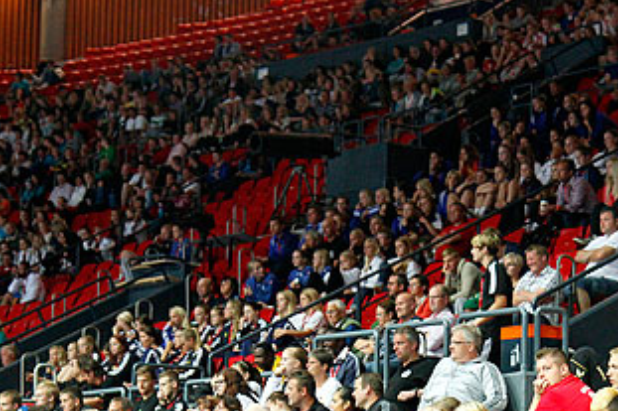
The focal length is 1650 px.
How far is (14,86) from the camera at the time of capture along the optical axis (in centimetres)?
2673

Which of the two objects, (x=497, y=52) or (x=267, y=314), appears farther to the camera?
(x=497, y=52)

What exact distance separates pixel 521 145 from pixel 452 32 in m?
5.63

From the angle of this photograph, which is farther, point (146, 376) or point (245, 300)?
point (245, 300)

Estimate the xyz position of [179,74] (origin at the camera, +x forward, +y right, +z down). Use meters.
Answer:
(23.50, -1.81, -1.85)

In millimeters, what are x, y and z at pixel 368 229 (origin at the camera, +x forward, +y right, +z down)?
(15374, 556, 222)

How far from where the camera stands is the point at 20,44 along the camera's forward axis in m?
29.7

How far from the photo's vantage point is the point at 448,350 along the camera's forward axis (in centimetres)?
1007

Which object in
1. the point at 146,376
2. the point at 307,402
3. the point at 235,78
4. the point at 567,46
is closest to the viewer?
the point at 307,402

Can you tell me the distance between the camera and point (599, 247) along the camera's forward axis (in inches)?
451

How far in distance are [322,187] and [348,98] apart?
4.92 ft

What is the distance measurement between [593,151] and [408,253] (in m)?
2.08

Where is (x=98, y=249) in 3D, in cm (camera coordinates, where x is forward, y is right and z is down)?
(1994, -251, 53)

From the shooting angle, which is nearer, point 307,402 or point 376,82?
point 307,402

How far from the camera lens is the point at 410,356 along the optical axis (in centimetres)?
1000

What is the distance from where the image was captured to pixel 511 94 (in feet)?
55.2

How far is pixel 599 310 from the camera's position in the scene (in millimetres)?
10559

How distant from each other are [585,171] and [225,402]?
501 centimetres

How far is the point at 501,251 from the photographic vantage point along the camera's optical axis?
1170 cm

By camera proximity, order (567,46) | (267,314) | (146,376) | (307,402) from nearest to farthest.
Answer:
(307,402), (146,376), (267,314), (567,46)

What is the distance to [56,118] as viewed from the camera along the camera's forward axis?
962 inches

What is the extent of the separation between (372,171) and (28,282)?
5031 millimetres

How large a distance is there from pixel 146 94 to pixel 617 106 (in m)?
9.55
